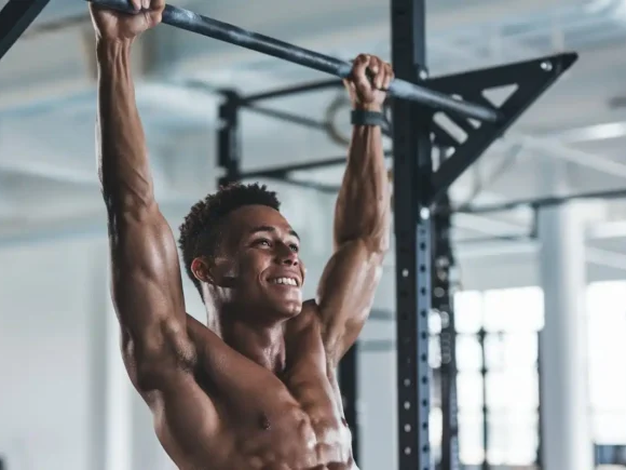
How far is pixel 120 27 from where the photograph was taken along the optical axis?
241cm

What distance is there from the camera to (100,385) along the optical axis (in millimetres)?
11108

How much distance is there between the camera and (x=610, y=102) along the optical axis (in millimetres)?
7396

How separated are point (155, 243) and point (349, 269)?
76 centimetres

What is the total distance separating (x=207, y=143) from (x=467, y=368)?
18.7 feet

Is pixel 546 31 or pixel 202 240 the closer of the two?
pixel 202 240

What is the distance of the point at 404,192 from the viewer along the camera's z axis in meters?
3.43

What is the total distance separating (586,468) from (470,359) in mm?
5094

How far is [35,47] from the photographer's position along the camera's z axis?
6.33m

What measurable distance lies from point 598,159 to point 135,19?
6429 millimetres

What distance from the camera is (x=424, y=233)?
3.42 meters

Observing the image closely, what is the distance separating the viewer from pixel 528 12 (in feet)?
16.6

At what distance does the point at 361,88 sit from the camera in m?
3.11

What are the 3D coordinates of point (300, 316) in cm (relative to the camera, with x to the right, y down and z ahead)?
(-3, 20, 298)

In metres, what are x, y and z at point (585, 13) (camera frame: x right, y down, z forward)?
(1.15, -0.94, 5.04)

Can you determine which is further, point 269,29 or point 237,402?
point 269,29

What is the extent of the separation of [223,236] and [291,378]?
0.37 m

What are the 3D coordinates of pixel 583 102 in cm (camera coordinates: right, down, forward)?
(170, -83, 748)

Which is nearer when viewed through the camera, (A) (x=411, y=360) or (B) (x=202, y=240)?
(B) (x=202, y=240)

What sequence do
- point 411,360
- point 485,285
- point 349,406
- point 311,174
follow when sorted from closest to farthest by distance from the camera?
point 411,360
point 349,406
point 311,174
point 485,285

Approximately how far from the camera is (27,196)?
10777 millimetres

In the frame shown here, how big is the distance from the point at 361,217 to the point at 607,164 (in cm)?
565

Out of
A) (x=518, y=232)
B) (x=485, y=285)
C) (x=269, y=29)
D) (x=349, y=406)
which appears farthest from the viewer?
(x=485, y=285)
